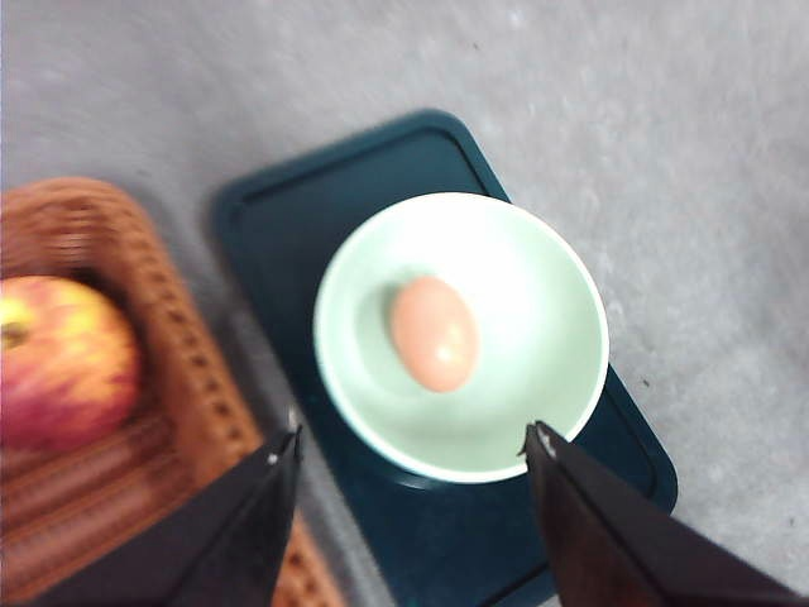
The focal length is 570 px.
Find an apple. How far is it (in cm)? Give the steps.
Pixel: (71, 357)
Edge pixels: (70, 280), (70, 448)
Apparent span = 448 - 280 = 168 px
Real span ≈ 7.0 cm
Depth = focal length · real span / apparent span = 570 · 7.0 / 168 = 23.8 cm
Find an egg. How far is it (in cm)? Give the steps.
Pixel: (434, 329)
Edge pixels: (403, 287), (466, 381)
Apparent span = √((466 - 403)² + (381 - 287)²) = 113 px
Real span ≈ 6.2 cm
Depth = focal length · real span / apparent span = 570 · 6.2 / 113 = 31.3 cm
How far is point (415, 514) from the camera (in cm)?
29.7
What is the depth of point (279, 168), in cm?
33.7
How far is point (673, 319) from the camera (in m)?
0.355
